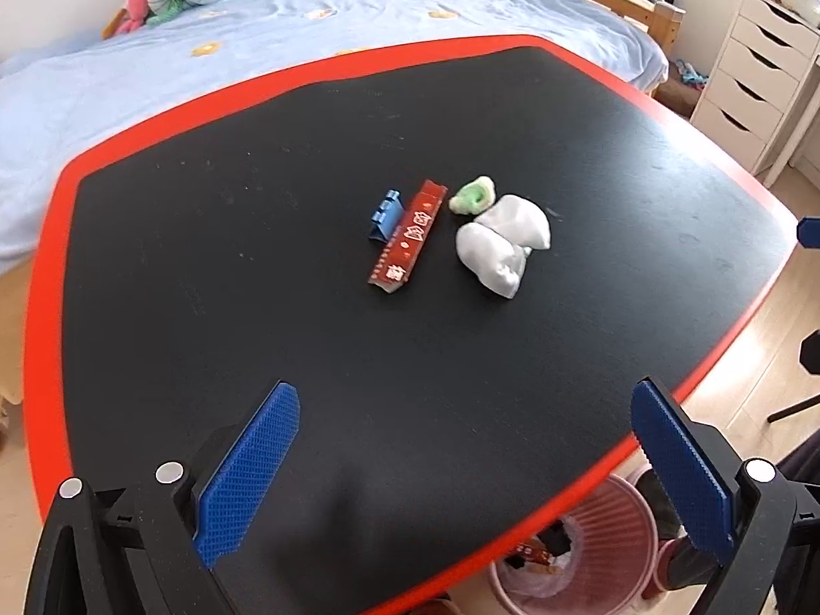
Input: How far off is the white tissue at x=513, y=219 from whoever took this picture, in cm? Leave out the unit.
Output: 24.9
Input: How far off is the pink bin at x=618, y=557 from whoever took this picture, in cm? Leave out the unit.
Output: 43.4
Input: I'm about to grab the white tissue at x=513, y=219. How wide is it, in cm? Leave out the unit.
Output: 4.2
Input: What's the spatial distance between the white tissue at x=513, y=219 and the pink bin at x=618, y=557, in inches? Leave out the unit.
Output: 19.4
